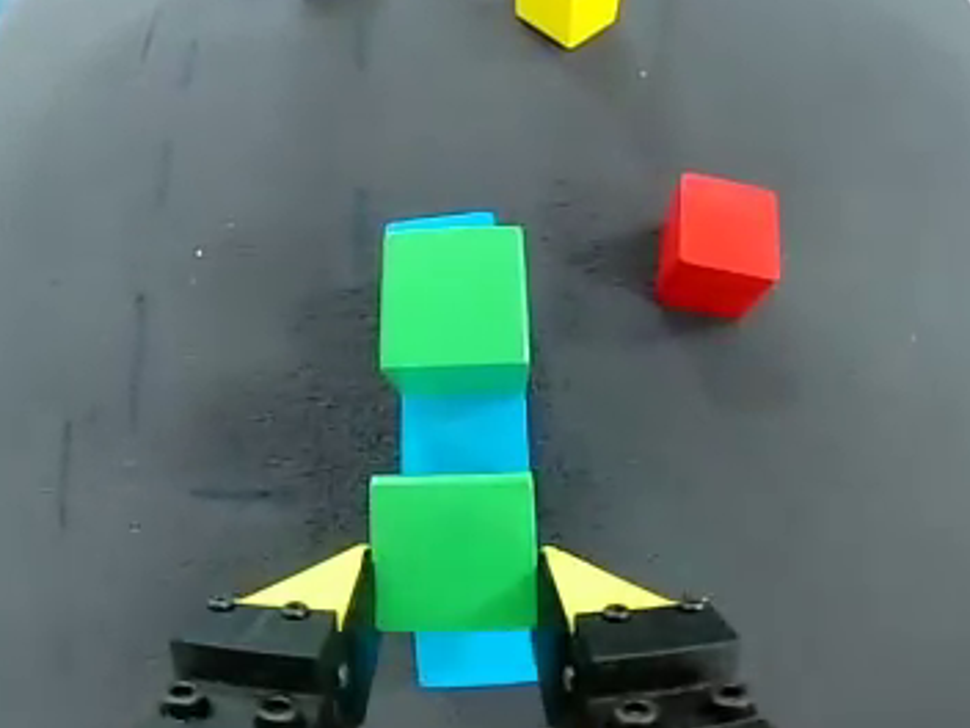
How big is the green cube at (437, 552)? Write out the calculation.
True size ≈ 2.9 cm
Edge pixels: (373, 554), (536, 550)
Apparent size = √((536 − 373)² + (554 − 550)²) = 163 px
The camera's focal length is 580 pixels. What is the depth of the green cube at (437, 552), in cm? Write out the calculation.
Depth = focal length × true size / apparent size = 580 × 2.9 / 163 = 10.3 cm
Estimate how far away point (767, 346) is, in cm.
16.6
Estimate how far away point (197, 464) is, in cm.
17.0
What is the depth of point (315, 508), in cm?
16.3
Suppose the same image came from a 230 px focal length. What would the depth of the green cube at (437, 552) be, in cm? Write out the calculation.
Depth = focal length × true size / apparent size = 230 × 2.9 / 163 = 4.1 cm
